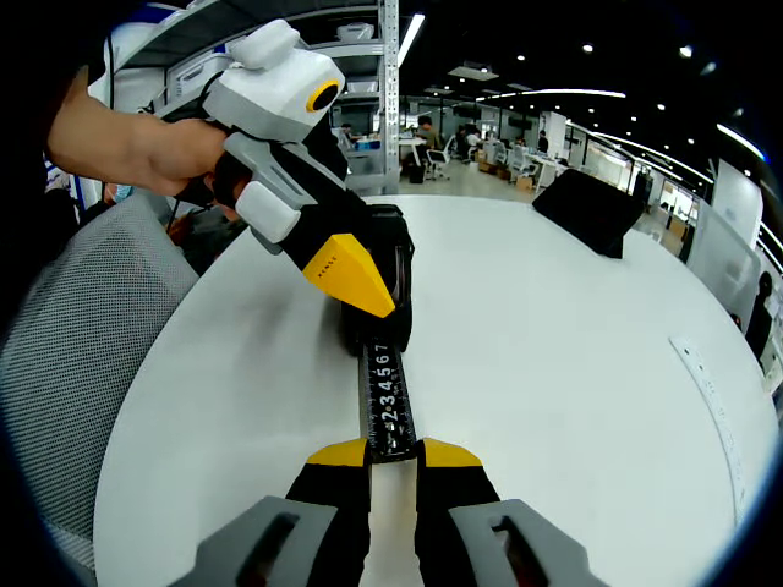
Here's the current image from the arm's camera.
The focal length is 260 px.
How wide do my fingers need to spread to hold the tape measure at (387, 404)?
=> 2.3cm
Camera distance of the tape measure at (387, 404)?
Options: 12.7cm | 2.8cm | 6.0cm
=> 12.7cm
